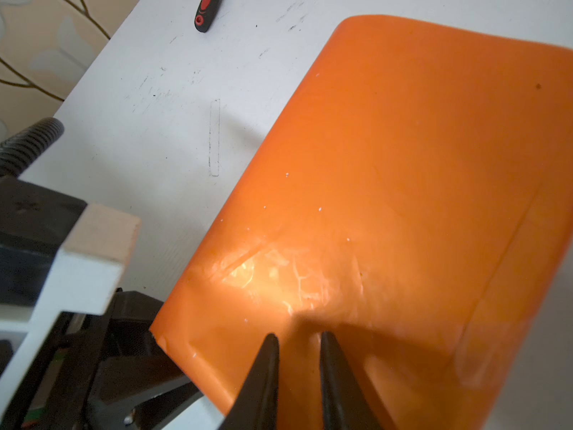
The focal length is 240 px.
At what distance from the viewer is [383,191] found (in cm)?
9.8

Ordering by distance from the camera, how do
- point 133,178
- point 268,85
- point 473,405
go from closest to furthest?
1. point 473,405
2. point 268,85
3. point 133,178

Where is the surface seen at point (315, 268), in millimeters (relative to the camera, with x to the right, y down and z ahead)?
(13, 21, 101)

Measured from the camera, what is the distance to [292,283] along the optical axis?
10.3cm

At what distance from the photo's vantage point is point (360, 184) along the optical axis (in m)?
0.102

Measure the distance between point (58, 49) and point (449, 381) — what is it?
64.0 centimetres

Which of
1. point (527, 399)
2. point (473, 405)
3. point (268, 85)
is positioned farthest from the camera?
point (268, 85)

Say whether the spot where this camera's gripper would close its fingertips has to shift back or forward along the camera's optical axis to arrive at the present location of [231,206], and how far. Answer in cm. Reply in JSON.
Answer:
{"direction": "forward", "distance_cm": 3.3}

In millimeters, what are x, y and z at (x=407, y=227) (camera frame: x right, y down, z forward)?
(47, 5, 91)

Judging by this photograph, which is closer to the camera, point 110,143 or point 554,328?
point 554,328

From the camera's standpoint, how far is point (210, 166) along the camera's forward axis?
0.246 meters

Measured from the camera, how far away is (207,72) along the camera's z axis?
28.6cm

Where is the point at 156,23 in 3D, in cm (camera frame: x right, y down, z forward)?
(-19.1, -26.4, 35.8)

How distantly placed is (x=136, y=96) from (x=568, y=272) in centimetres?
44.7

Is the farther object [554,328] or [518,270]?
[554,328]

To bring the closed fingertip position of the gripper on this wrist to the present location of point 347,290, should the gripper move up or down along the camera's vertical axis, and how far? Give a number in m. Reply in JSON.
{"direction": "up", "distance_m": 0.021}

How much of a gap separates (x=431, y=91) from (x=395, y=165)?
0.035m

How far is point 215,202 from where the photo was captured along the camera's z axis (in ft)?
0.760

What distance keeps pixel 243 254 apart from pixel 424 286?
77mm

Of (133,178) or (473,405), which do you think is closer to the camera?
(473,405)

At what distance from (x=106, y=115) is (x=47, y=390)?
334 mm

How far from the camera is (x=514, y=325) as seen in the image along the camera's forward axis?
75 mm

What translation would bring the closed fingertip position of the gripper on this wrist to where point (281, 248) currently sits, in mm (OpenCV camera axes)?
(-6, -34, 14)

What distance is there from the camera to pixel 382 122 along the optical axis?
0.105 meters

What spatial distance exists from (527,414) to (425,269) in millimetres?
115

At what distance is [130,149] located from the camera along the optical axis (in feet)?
0.991

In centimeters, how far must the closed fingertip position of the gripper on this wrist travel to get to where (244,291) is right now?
3.2
